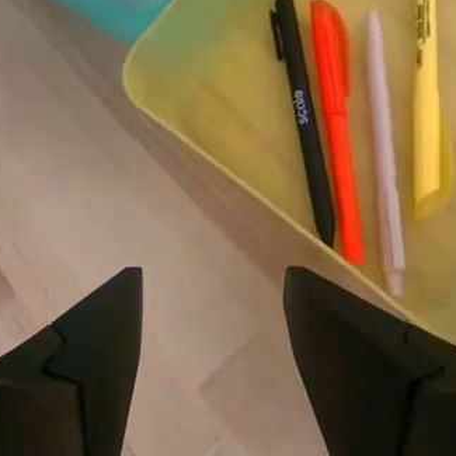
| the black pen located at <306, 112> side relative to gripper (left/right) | Right |
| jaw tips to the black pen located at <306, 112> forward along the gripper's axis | 14.4 cm |
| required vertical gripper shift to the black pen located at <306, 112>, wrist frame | 1.7 cm up |
